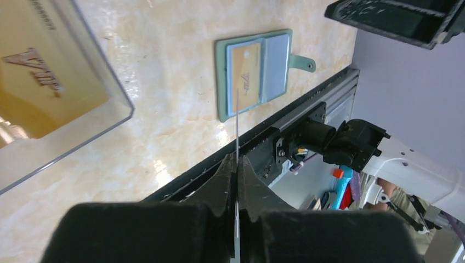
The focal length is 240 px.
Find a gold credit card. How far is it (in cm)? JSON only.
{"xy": [246, 54], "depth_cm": 30.4}
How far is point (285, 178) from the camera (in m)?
0.547
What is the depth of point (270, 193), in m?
0.088
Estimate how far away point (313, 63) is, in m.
0.377
